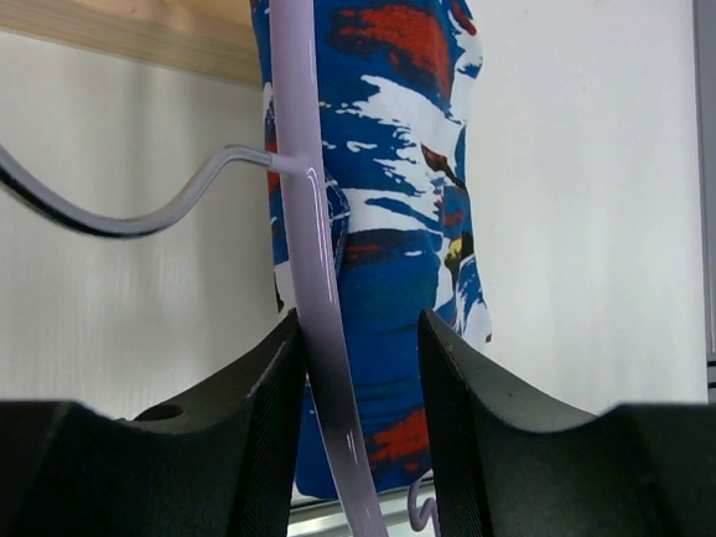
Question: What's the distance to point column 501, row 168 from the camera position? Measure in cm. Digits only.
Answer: 47.0

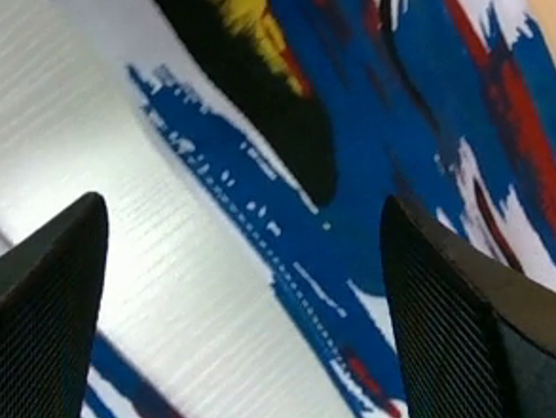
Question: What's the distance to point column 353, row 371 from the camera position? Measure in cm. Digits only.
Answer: 26.3

